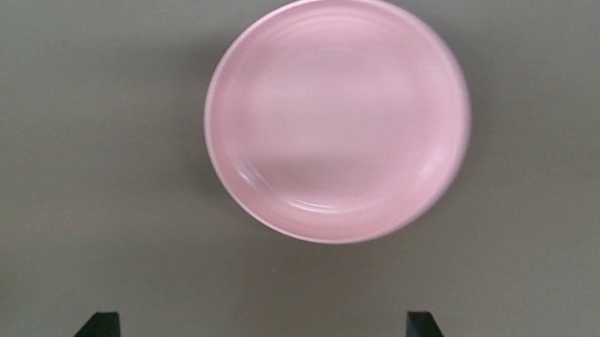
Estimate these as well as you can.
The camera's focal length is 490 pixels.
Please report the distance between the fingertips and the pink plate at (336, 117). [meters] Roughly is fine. About 0.24 m
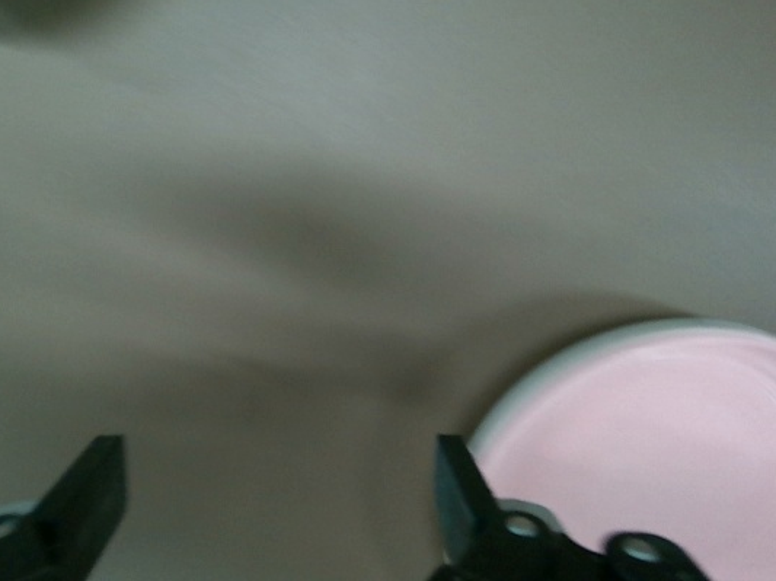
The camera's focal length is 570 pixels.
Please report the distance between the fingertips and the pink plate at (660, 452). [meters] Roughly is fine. About 0.20 m
